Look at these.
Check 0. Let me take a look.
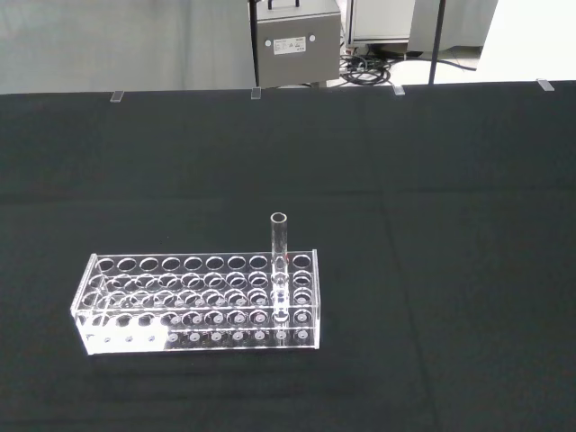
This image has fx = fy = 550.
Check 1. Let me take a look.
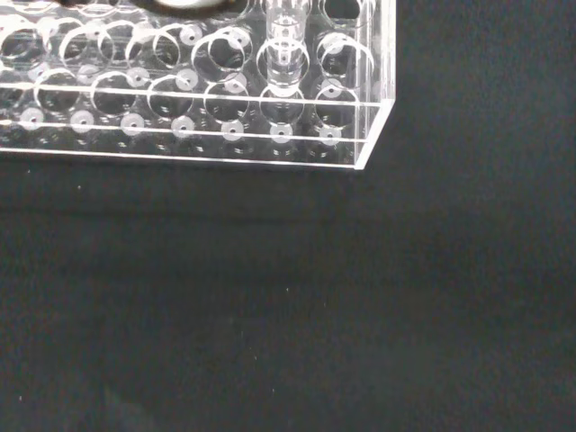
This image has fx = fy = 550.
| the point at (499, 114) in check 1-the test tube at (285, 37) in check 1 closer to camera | the test tube at (285, 37) in check 1 |
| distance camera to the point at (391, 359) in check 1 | 25 cm |
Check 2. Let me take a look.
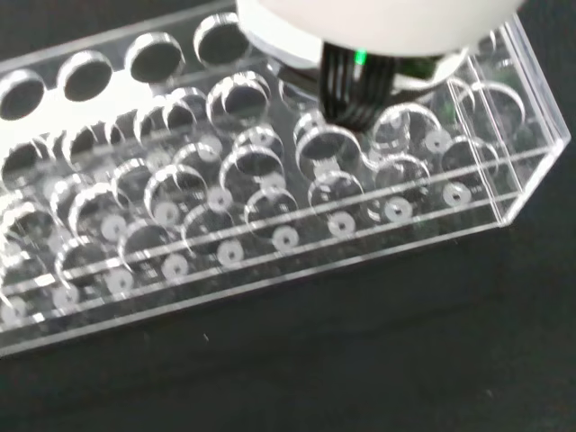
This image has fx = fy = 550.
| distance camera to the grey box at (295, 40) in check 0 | 182 cm |
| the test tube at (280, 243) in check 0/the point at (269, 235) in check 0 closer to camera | the test tube at (280, 243) in check 0 |
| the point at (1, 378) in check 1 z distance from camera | 24 cm |
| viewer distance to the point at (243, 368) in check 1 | 25 cm |
